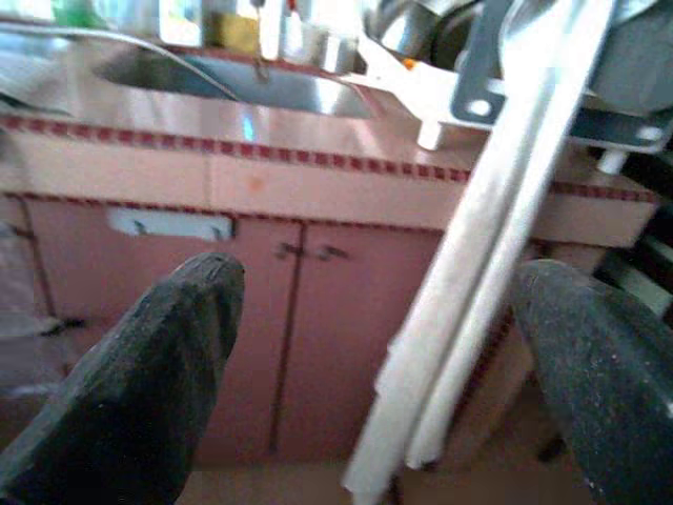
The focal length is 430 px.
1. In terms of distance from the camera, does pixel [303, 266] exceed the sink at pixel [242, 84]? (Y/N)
N
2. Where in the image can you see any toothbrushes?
no toothbrushes in view
